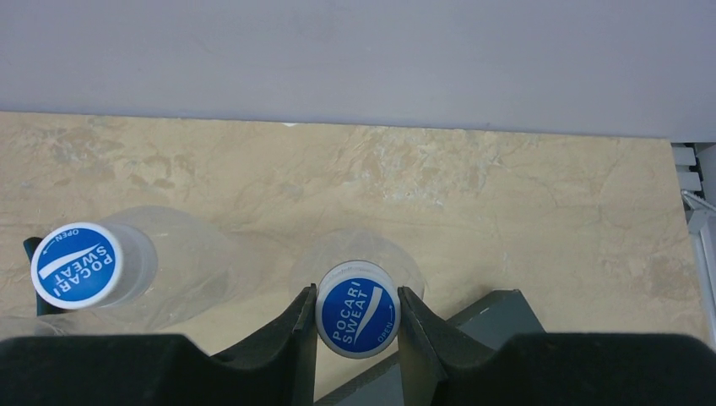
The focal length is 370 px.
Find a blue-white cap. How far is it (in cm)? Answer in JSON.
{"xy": [356, 302], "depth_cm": 12.0}
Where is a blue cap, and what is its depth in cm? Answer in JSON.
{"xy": [75, 268], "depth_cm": 12.0}
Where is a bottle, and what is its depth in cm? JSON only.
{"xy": [356, 266], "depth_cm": 12.6}
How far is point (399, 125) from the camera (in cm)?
37.5
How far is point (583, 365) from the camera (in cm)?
3.2
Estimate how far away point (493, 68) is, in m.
0.284
